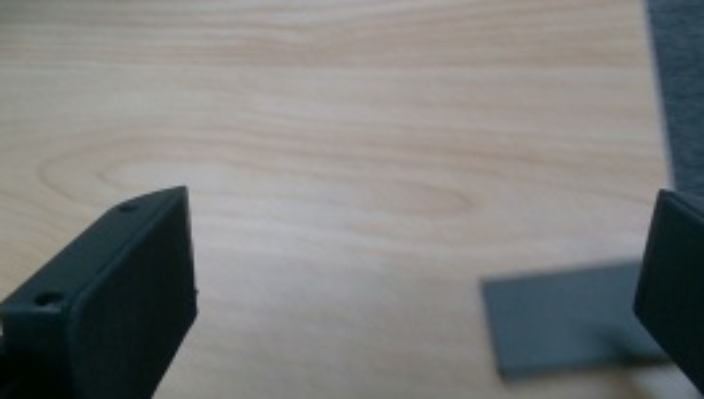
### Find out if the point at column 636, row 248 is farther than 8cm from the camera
yes

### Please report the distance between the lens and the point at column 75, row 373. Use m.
0.065

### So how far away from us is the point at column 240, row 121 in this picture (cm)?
17.1

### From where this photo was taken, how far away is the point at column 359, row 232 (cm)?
14.0

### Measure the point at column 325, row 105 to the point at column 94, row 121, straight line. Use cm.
7.7

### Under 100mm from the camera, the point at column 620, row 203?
no

